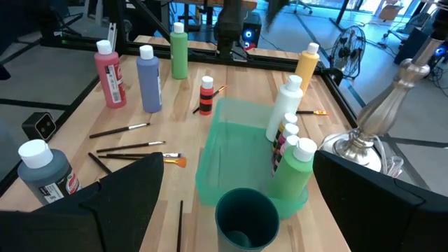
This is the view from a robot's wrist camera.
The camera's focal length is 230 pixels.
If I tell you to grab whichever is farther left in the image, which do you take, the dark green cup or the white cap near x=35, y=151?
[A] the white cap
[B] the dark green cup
[A] the white cap
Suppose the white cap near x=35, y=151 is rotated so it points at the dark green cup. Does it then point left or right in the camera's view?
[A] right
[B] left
[A] right
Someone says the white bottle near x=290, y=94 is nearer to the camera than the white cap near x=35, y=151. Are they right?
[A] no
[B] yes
[A] no
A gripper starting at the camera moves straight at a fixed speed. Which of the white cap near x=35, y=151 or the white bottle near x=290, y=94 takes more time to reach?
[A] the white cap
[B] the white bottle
[B] the white bottle
